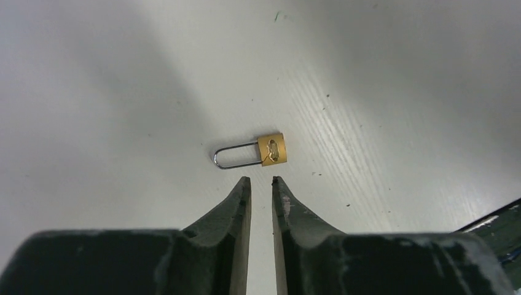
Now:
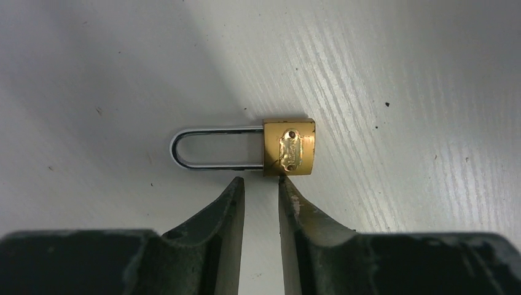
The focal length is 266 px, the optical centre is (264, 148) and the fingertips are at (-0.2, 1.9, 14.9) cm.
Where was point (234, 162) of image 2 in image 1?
[246, 161]
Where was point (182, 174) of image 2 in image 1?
[219, 173]
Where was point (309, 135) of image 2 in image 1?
[281, 140]
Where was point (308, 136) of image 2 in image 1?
[280, 141]
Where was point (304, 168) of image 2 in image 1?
[282, 158]
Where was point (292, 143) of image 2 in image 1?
[273, 146]
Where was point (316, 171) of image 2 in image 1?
[287, 161]
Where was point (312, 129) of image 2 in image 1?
[282, 137]
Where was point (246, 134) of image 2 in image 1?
[250, 145]
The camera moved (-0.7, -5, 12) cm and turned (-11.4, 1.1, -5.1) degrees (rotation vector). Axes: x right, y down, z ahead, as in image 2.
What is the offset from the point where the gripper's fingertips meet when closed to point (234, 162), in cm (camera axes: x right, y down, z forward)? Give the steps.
Match in image 1: (246, 161)
Lens distortion: small
Corrected for the turn = (246, 161) rotated by (11.4, -1.1, 5.1) degrees = (242, 106)
Disparity in y = 106 - 162 = -56 px
Pixels from centre = 106 - 148 = -42 px
Depth = (focal length · move down - pixels from centre · move ahead) / disparity = (266 · (-5) - (-42) · 12) / (-56) = (-1330 - (-504)) / (-56) = -826 / (-56) = 14.8 cm
Right of the camera = (x - centre x) · depth / focal length = (234 - 264) · 14.8 / 266 = -1.7 cm
Down from the camera = (y - centre y) · depth / focal length = (162 - 148) · 14.8 / 266 = 0.8 cm
From the fingertips = (right, down, depth) - fingertips = (-1.7, 0.8, 14.8) - (-0.2, 1.9, 14.9) = (-1.5, -1.1, -0.1) cm
Between the fingers? maybe
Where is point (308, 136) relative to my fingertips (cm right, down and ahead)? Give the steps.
Match in image 1: (280, 141)
Lens distortion: small
Corrected for the turn = (280, 141) rotated by (11.4, -1.1, 5.1) degrees = (278, 88)
Disparity in y = 88 - 136 = -48 px
Pixels from centre = 88 - 148 = -60 px
Depth = (focal length · move down - pixels from centre · move ahead) / disparity = (266 · (-5) - (-60) · 12) / (-48) = (-1330 - (-720)) / (-48) = -610 / (-48) = 12.7 cm
Right of the camera = (x - centre x) · depth / focal length = (308 - 264) · 12.7 / 266 = 2.1 cm
Down from the camera = (y - centre y) · depth / focal length = (136 - 148) · 12.7 / 266 = -0.6 cm
From the fingertips = (right, down, depth) - fingertips = (2.1, -0.6, 12.7) - (-0.2, 1.9, 14.9) = (2.3, -2.5, -2.2) cm
Between the fingers? no
